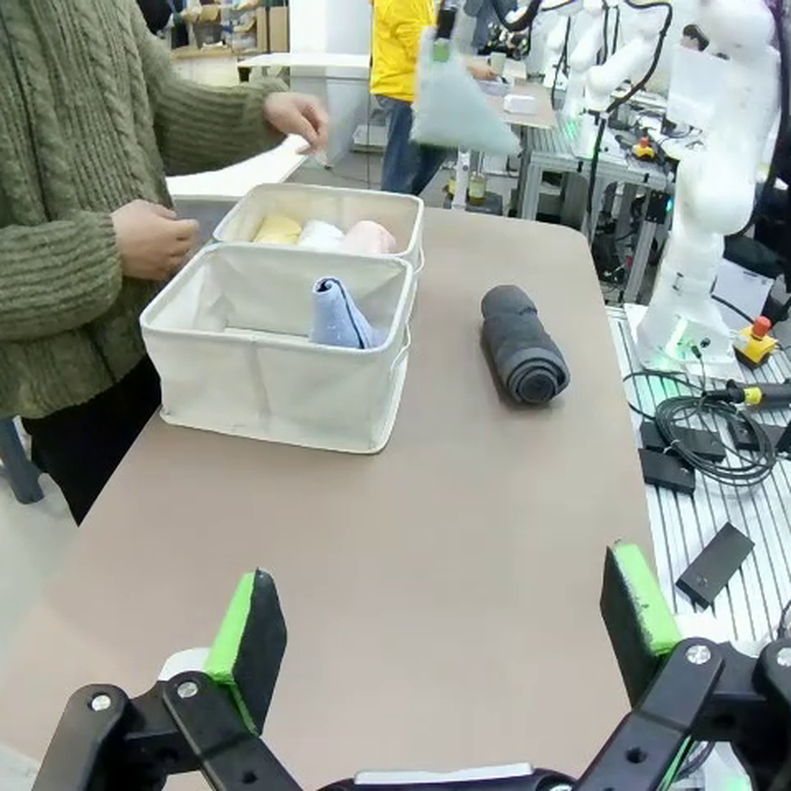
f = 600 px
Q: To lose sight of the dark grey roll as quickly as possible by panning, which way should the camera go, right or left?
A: left
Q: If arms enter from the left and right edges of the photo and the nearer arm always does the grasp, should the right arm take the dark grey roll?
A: yes
